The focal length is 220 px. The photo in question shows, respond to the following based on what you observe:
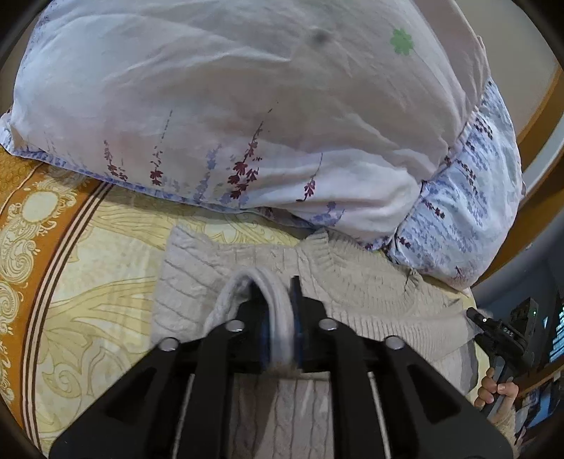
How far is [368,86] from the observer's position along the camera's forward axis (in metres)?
0.113

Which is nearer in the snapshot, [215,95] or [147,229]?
[215,95]

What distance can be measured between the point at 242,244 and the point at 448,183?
0.281 metres

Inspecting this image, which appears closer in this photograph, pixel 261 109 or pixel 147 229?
pixel 261 109

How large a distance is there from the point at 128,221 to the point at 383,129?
21.9 centimetres

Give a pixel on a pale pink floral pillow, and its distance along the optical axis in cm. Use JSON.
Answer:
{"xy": [229, 99], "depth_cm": 10.4}

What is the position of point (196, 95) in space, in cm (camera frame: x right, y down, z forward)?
(-4.6, -7.4, 9.6)

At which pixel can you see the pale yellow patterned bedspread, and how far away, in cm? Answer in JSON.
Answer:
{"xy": [106, 300], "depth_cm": 10.1}

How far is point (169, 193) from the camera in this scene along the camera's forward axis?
155mm

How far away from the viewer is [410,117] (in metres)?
0.142

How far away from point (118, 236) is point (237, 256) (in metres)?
0.096

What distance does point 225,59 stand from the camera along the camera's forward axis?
8.3cm

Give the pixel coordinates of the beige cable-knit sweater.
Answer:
[356, 286]

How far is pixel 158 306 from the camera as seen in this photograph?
105 mm

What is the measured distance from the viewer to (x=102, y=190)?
140 millimetres

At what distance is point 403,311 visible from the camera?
231 mm

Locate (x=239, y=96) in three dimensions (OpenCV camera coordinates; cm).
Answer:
(-2.3, -7.6, 10.4)

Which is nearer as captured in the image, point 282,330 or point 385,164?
point 282,330

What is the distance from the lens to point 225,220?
0.600 feet

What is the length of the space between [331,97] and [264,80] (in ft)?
0.148
